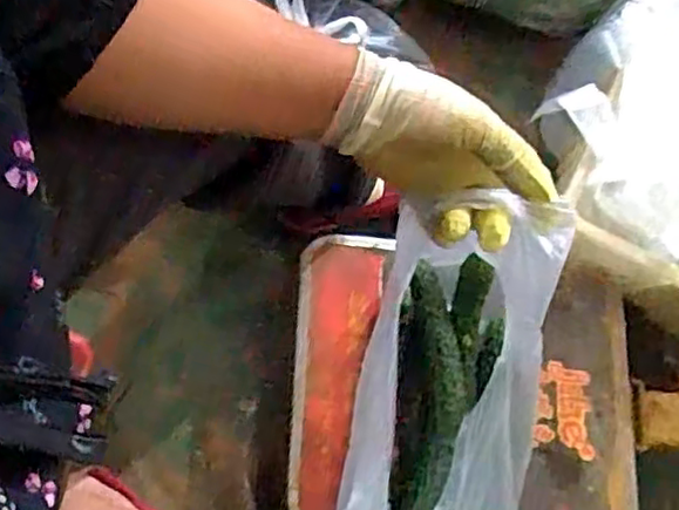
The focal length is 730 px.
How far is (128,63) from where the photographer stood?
1.244 feet

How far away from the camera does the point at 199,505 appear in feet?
2.568

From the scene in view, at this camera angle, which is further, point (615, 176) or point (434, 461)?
point (615, 176)

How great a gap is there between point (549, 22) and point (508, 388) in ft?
1.856

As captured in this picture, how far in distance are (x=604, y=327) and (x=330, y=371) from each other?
291 mm

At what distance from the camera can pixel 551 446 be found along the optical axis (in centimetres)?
76.8

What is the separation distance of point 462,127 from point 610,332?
46.9 cm

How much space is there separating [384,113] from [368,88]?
0.017 metres

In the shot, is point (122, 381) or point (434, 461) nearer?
point (434, 461)

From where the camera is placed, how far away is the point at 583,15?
0.947 metres

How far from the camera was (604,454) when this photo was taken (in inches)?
30.66

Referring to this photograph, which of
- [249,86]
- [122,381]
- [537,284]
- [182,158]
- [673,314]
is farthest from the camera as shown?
[673,314]

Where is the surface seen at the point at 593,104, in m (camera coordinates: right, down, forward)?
(0.244, -0.151, 0.777)

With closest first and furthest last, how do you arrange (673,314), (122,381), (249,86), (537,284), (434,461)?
(249,86) → (537,284) → (434,461) → (122,381) → (673,314)

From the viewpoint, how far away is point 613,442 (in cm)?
78.5

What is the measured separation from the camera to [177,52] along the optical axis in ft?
1.243

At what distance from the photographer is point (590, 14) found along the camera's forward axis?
945 mm

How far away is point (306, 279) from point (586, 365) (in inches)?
11.82

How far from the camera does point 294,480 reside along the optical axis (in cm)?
71.0

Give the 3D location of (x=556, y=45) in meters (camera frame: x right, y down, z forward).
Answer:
(0.262, -0.265, 0.969)

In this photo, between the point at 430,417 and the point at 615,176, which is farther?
the point at 615,176

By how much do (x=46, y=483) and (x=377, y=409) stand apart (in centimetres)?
37.9

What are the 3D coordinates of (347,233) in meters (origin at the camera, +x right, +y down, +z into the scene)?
(0.003, -0.023, 0.781)
